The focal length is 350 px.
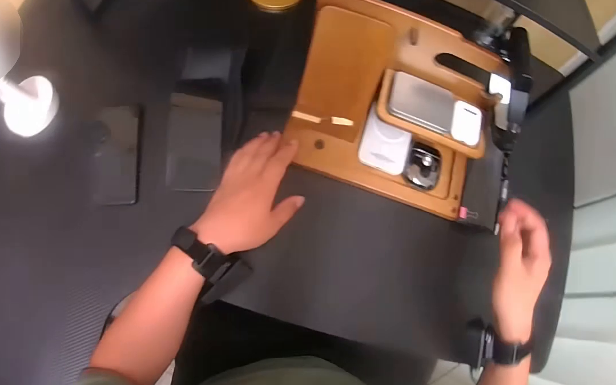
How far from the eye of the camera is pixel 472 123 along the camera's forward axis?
427 millimetres

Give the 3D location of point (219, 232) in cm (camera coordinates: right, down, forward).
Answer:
(-9.6, 4.4, 37.8)

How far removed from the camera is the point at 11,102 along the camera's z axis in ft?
1.365

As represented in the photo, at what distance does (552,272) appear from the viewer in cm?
48.0

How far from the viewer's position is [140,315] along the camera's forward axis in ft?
1.093

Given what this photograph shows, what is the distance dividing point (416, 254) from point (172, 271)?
13.03 inches

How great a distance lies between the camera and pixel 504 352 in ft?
1.127

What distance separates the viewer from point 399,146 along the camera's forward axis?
474mm

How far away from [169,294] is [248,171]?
0.175 metres

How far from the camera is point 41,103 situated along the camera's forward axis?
43.2 cm

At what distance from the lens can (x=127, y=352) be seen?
315 mm

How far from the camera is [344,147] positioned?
47.4 centimetres

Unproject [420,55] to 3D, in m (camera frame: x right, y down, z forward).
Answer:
(0.147, -0.170, 0.407)

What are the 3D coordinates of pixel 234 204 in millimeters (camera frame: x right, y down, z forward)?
(-83, 13, 395)

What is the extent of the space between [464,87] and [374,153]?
0.158m
